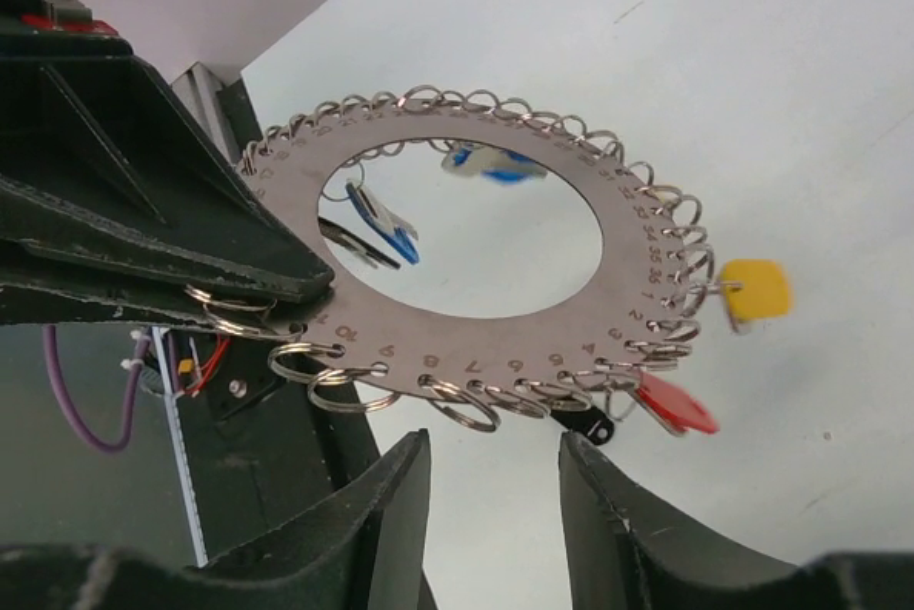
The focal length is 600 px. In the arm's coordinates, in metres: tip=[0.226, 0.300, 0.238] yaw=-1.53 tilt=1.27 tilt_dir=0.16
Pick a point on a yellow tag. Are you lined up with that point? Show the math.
Yellow tag: pixel (763, 296)
Going straight down, the gripper lands at: (639, 530)
Gap right in the picture ≈ 0.084 m
Gap up in the picture ≈ 0.129 m
Picture right, in the arm's axes = (cos(yaw), sin(yaw)) = (cos(-1.53), sin(-1.53)) = (0.041, -0.999)
Picture up, in the arm's axes = (-sin(yaw), cos(yaw)) = (0.999, 0.041)
Move = gap right × picture right + gap up × picture up = 0.084 × (0.041, -0.999) + 0.129 × (0.999, 0.041) = (0.132, -0.079) m
Target = tip + move = (0.226, 0.300) + (0.132, -0.079) = (0.358, 0.221) m
Distance to move = √(0.132² + (-0.079)²) = 0.154 m
Lined up (within 0.02 m)? 0.154 ≥ 0.02, so no
